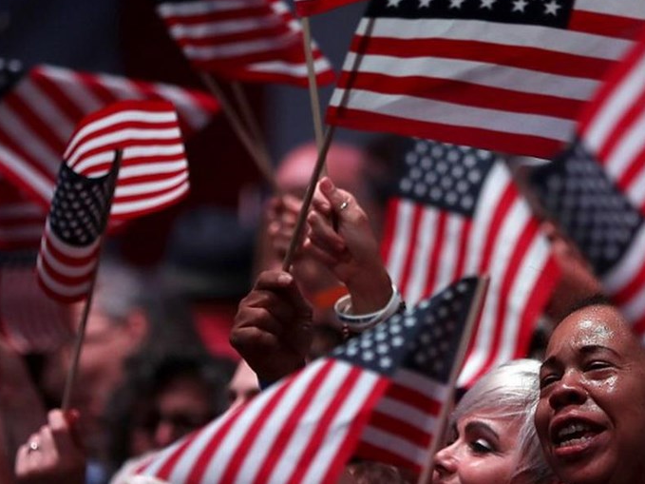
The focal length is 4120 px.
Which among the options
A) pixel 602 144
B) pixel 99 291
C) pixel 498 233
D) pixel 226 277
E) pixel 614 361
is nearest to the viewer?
pixel 602 144

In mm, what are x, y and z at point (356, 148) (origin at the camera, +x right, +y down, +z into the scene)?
(168, -457, 20216)

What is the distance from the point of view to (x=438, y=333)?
22.0 feet

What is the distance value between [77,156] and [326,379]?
9.92 feet

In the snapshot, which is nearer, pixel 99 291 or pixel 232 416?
pixel 232 416

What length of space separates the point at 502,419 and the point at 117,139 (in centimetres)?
155

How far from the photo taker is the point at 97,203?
947 centimetres

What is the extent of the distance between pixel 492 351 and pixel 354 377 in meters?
4.41

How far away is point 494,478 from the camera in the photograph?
8.69m

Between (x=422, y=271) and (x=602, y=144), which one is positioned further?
(x=422, y=271)

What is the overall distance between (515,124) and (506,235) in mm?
1938

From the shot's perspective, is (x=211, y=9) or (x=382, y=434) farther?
(x=211, y=9)

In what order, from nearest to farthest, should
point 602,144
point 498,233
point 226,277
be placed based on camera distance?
point 602,144
point 498,233
point 226,277

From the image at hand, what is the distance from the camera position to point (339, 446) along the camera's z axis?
22.1 feet

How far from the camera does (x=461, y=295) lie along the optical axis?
6.68 metres

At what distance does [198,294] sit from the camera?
19.4m

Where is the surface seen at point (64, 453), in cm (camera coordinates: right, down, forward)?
(-59, 48, 939)

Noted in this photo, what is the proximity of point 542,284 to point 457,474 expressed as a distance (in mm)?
1776

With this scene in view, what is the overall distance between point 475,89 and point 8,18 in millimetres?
14668

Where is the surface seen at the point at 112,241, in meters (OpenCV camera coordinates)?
(-1.27, -0.01, 25.04)

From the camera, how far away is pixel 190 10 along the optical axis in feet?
38.1

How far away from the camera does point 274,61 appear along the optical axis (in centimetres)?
1153

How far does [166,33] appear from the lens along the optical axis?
961 inches
